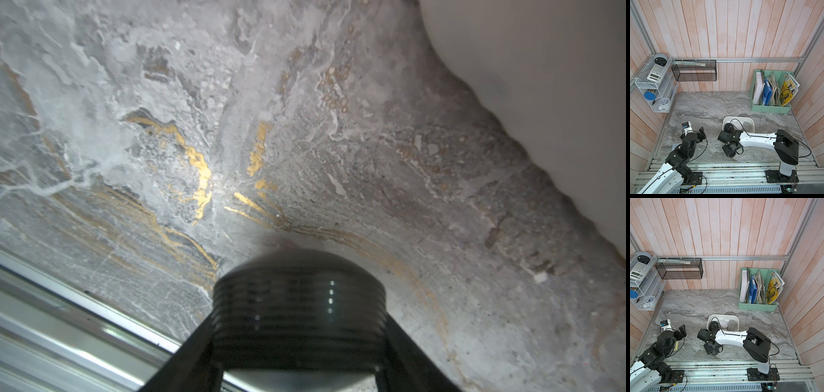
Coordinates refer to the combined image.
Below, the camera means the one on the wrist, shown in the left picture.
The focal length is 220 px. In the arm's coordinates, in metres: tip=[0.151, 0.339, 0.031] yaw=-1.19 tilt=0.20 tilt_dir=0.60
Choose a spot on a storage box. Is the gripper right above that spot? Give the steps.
Storage box: pixel (541, 85)
Spot straight below the gripper: (303, 282)
Gap right in the picture: about 0.093 m
Gap up in the picture: about 0.090 m
Picture right, in the arm's axes = (cos(yaw), sin(yaw)) = (cos(-1.19), sin(-1.19)) = (0.372, -0.928)
Picture up, in the arm's axes = (-sin(yaw), cos(yaw)) = (0.928, 0.372)
Move = gap right * picture right + gap up * picture up = 0.093 * (0.372, -0.928) + 0.090 * (0.928, 0.372) = (0.118, -0.053) m
Goal = tip + move = (0.151, 0.339) + (0.118, -0.053) = (0.269, 0.286) m
Length of the move = sqrt(0.118^2 + (-0.053)^2) = 0.129 m
Lined up (within 0.02 m)? 0.129 >= 0.02, so no
